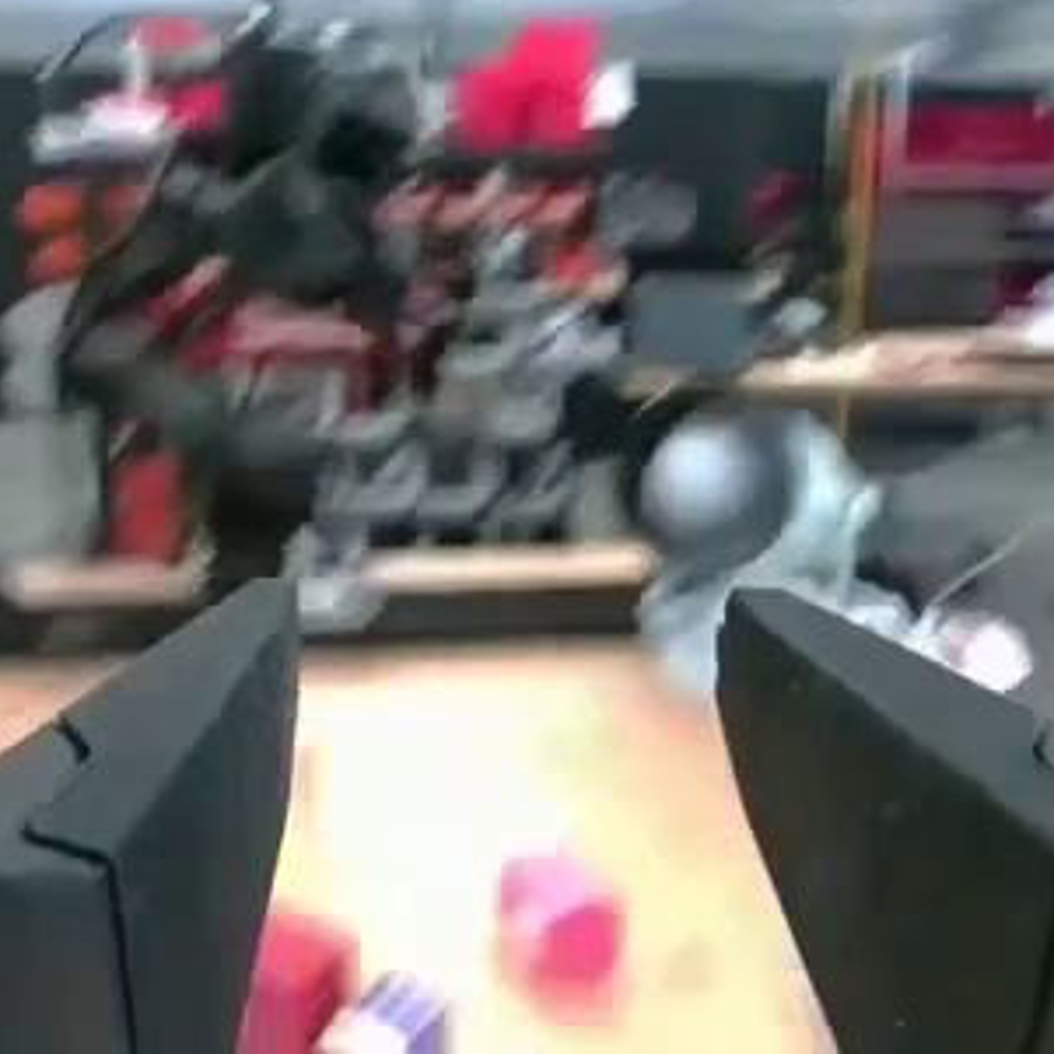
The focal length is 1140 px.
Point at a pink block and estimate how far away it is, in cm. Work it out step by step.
Position in the image: (555, 898)
Edge pixels: (502, 922), (621, 922)
Span in pixels = 621 - 502 = 119 px
True span ≈ 4.6 cm
Distance from the camera = focal length × true span / span in pixels = 1140 × 4.6 / 119 = 44.1 cm
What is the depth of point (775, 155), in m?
4.069
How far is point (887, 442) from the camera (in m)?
3.035
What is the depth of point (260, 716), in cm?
8.7
